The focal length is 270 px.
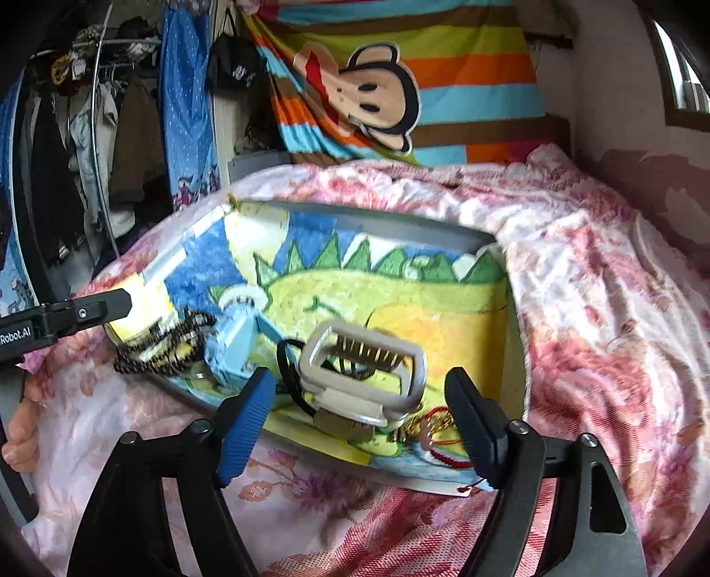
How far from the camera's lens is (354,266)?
275 millimetres

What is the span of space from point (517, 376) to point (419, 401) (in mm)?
81

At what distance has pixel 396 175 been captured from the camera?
40.34 inches

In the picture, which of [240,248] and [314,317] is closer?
[314,317]

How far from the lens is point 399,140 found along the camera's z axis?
1231 mm

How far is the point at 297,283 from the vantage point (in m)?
0.257

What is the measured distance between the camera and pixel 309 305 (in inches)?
9.30

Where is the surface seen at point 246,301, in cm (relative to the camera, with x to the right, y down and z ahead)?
(-10.3, 0.2, 24.1)

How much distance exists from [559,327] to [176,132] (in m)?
1.248

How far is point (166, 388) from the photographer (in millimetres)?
168

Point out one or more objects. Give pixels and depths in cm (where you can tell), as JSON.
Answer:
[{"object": "red cord bracelet", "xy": [450, 461]}, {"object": "pink floral blanket", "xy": [599, 311]}, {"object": "striped cartoon cloth", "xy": [400, 80], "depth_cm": 107.8}, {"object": "grey tray", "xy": [400, 229], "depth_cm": 29.8}, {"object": "black hair tie", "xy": [289, 355]}, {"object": "light blue box", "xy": [235, 346], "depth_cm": 16.7}]

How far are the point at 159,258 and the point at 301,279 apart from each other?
174mm

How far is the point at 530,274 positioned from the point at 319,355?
1.061 feet

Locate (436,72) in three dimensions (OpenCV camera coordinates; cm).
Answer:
(42.0, -119.8, 101.8)

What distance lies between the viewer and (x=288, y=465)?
0.142 metres

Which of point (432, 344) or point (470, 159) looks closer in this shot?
point (432, 344)

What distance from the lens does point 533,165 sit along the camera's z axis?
1.012 m

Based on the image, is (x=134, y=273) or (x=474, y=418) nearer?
(x=474, y=418)
